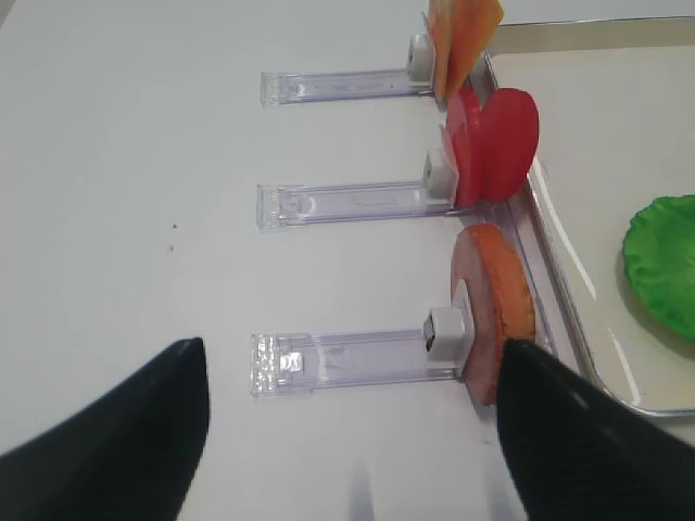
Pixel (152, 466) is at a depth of 9.1 centimeters.
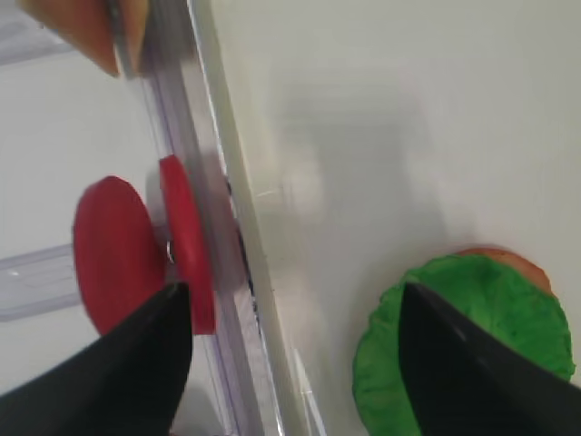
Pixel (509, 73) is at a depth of 24.9 centimeters.
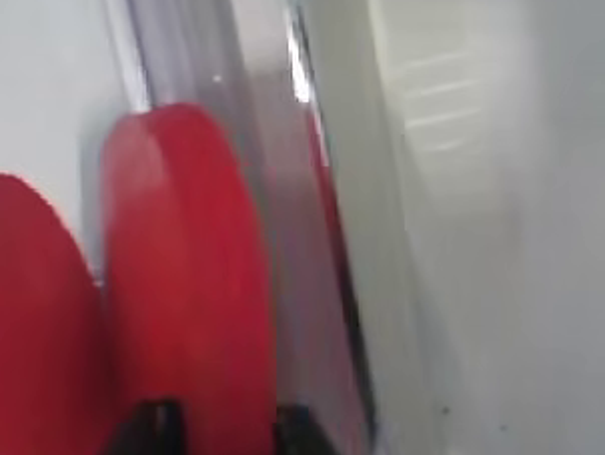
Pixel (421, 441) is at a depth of 17.2 centimeters.
